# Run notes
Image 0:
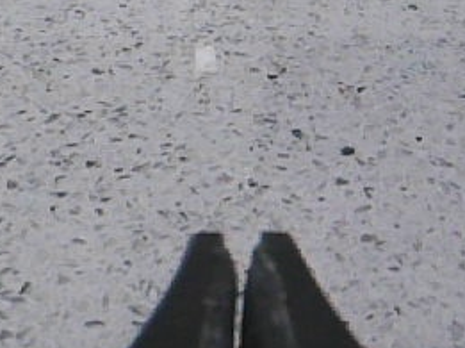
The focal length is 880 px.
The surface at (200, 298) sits 3.7 in from the camera.
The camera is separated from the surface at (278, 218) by 7.4 in.
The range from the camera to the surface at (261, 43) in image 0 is 9.2 in.
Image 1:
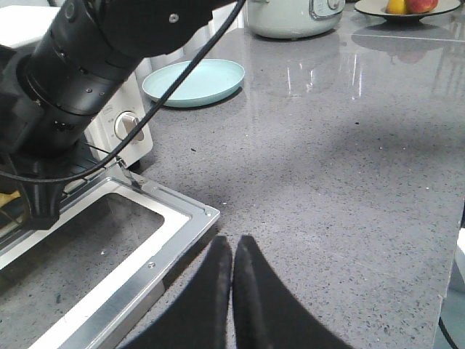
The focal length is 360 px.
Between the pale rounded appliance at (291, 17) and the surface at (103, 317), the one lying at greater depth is the pale rounded appliance at (291, 17).
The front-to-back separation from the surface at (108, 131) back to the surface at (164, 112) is 8.8 in.
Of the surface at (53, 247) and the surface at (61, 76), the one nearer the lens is the surface at (61, 76).
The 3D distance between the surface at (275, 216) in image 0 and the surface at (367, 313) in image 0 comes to 1.1 in.
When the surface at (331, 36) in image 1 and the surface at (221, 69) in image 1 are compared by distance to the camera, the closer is the surface at (221, 69) in image 1.
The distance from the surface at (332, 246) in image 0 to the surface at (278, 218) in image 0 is 0.5 in.
